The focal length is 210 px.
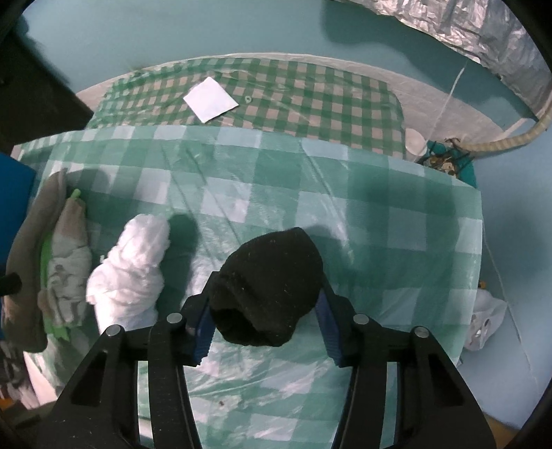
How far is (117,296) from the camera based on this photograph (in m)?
0.10

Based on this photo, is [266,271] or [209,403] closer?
[266,271]

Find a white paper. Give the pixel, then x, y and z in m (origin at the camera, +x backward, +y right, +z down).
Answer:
(210, 102), at (-0.540, -0.190, -0.360)

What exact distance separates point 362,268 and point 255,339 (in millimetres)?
84

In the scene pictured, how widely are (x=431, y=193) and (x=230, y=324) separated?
172 millimetres

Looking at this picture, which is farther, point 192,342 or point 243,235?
point 243,235

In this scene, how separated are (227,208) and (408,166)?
14.6 cm

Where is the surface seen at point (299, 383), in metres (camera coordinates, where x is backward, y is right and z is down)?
(-0.122, 0.018, 0.113)

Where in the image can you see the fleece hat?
[29, 263]

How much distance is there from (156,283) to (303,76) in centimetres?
67.5

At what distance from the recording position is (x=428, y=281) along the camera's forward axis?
130 mm

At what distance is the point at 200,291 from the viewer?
0.452 feet

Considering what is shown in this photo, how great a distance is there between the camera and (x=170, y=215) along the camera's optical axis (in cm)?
14.9

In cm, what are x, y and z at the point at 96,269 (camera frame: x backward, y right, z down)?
(-10.2, -11.7, 3.0)

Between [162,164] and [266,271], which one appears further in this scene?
[162,164]

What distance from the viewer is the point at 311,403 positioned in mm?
117

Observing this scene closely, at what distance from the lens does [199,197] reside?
151mm

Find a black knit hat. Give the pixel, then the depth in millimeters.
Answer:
(269,280), 91 millimeters

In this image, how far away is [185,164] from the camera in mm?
157

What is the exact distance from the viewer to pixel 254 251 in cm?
9.9

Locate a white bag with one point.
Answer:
(485, 318)
